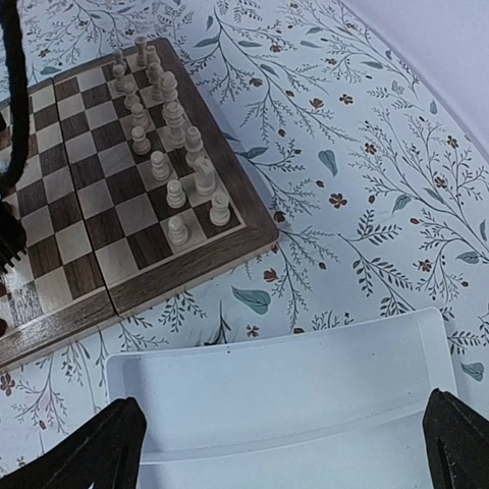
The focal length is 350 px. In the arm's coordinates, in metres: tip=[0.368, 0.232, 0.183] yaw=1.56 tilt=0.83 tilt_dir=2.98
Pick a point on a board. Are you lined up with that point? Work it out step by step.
Board: at (100, 262)
Where the gripper would land if it went straight down: (246, 392)
Offset right in the picture ≈ -0.118 m
Offset up in the picture ≈ 0.095 m
Picture right, in the arm's axes = (cos(yaw), sin(yaw)) = (cos(1.56), sin(1.56)) = (0.011, 1.000)
Picture up, in the arm's axes = (-sin(yaw), cos(yaw)) = (-1.000, 0.011)
Move = offset right × picture right + offset up × picture up = -0.118 × (0.011, 1.000) + 0.095 × (-1.000, 0.011) = (-0.096, -0.117) m
Target = tip + move = (0.368, 0.232) + (-0.096, -0.117) = (0.272, 0.115) m
Distance to move = √((-0.096)² + (-0.117)²) = 0.151 m
Lined up (within 0.02 m)? 0.151 ≥ 0.02, so no
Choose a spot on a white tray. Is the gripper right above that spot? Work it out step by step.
White tray: at (320, 408)
Where the gripper would land if it went straight down: (246, 392)
Offset right in the picture ≈ 0.058 m
Offset up in the picture ≈ -0.014 m
Picture right, in the arm's axes = (cos(yaw), sin(yaw)) = (cos(1.56), sin(1.56)) = (0.011, 1.000)
Picture up, in the arm's axes = (-sin(yaw), cos(yaw)) = (-1.000, 0.011)
Move = offset right × picture right + offset up × picture up = 0.058 × (0.011, 1.000) + (-0.014) × (-1.000, 0.011) = (0.015, 0.058) m
Target = tip + move = (0.368, 0.232) + (0.015, 0.058) = (0.383, 0.290) m
Distance to move = √(0.015² + 0.058²) = 0.060 m
Lined up (within 0.02 m)? 0.060 ≥ 0.02, so no
